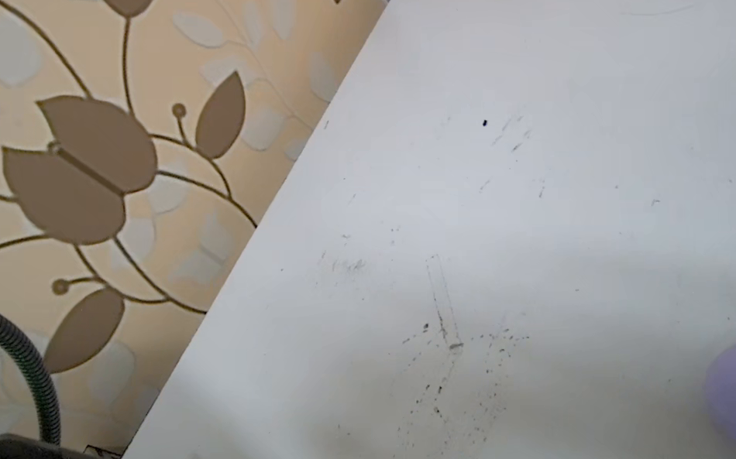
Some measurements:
[request] Tell me the distance from the camera to the spot at (70, 409).
A) 603 mm
B) 895 mm
[reply] A)
[request] The spot at (154, 29) — depth?
A) 610 mm
B) 1143 mm
[reply] A)
[request] Is the spot at (85, 274) in excess of 1200 mm from the lens?
A) Yes
B) No
[reply] B)
